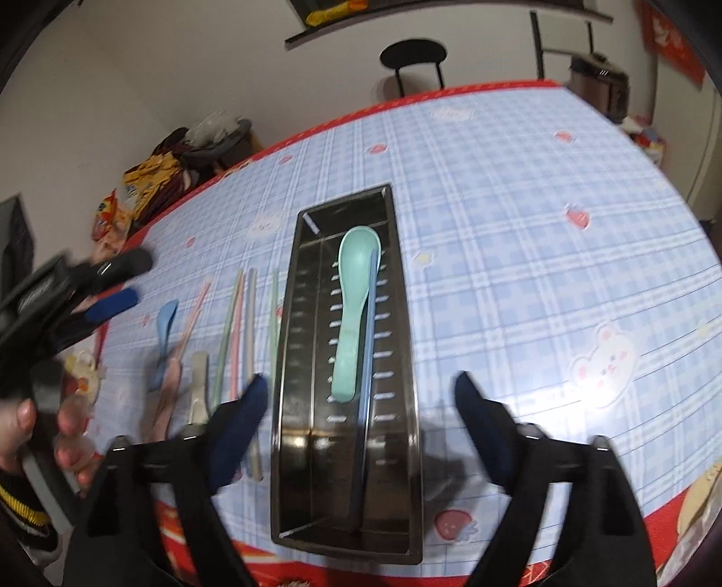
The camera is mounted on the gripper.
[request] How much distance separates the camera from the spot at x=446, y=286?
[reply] About 21.3 cm from the camera.
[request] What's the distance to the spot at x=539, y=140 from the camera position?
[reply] The depth is 25.3 cm.
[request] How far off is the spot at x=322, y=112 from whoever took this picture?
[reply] I'd estimate 102.9 cm.
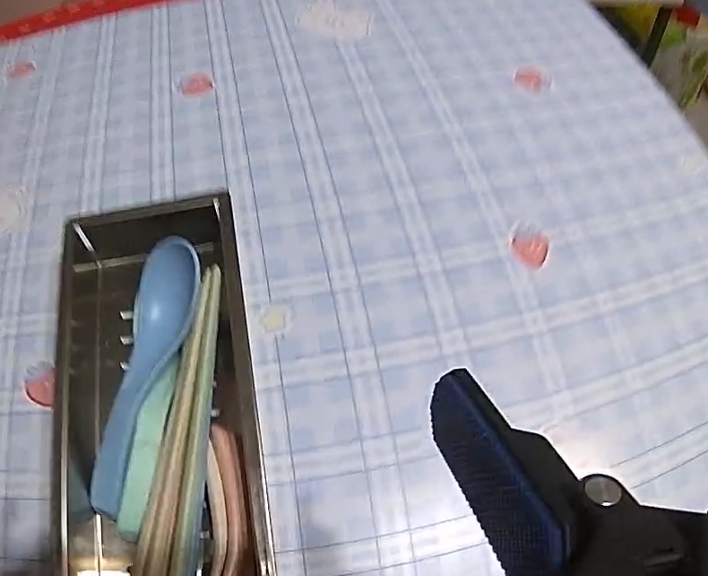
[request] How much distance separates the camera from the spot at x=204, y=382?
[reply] About 25.2 cm from the camera.
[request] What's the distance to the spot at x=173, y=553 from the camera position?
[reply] The depth is 21.9 cm.
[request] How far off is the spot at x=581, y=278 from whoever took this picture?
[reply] I'd estimate 31.9 cm.
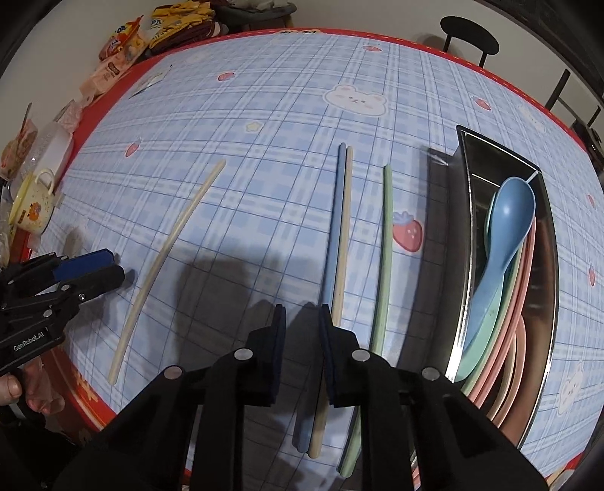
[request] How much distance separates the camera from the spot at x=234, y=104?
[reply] About 21.4 cm from the camera.
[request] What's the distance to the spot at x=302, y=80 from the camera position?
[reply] The depth is 21.7 cm.
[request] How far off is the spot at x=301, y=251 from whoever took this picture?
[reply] I'd estimate 15.1 cm.
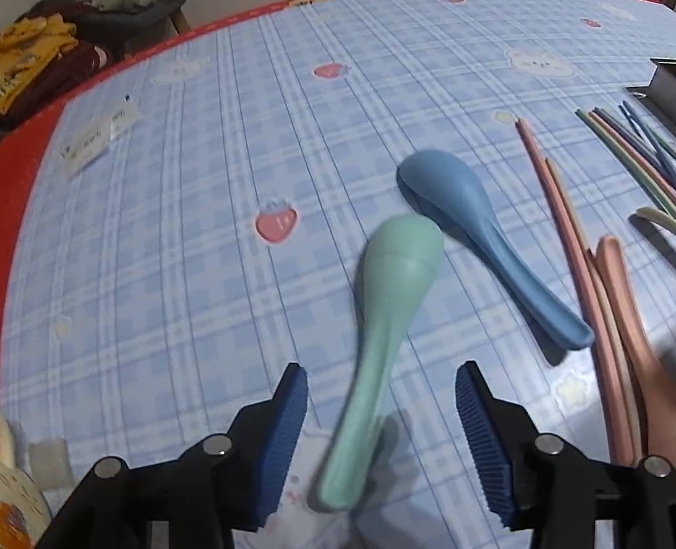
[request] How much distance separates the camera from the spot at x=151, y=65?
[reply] About 35.8 cm from the camera.
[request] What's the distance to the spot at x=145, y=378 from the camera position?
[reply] The depth is 17.8 cm.
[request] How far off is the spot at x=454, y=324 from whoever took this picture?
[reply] I'd estimate 17.0 cm.
